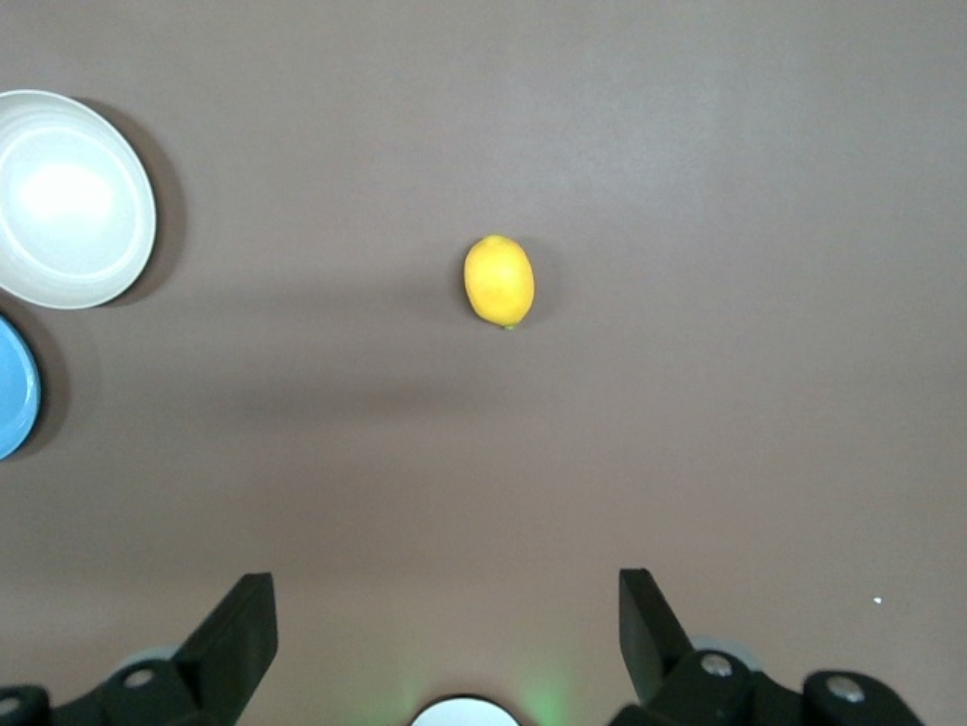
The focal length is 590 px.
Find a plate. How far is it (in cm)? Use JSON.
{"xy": [79, 220], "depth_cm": 56.1}
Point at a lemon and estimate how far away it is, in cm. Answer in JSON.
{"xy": [499, 276], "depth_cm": 52.5}
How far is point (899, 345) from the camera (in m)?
0.570
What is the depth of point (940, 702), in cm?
66.1
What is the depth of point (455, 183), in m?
0.549
